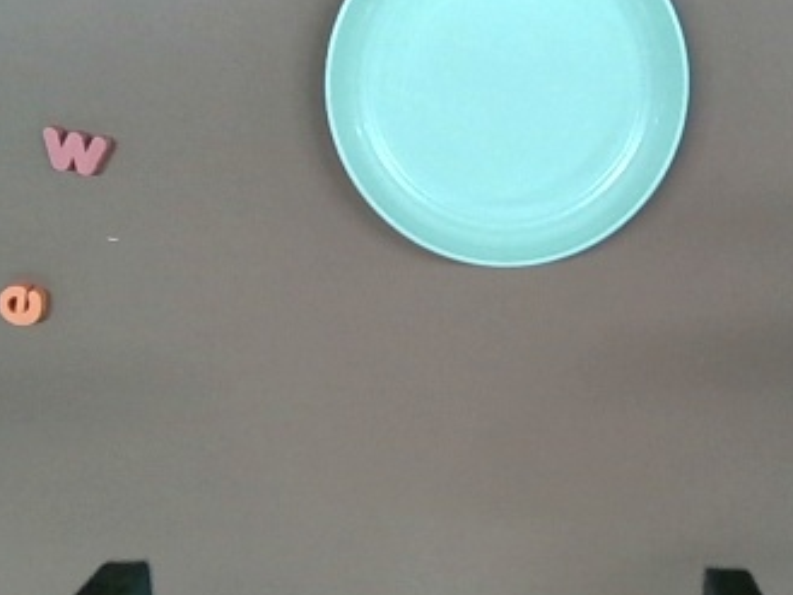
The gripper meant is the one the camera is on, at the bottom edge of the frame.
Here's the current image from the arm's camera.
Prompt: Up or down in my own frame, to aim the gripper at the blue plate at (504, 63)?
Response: Up

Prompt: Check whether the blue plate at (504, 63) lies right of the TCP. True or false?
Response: True

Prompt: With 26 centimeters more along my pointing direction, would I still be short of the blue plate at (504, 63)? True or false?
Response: True

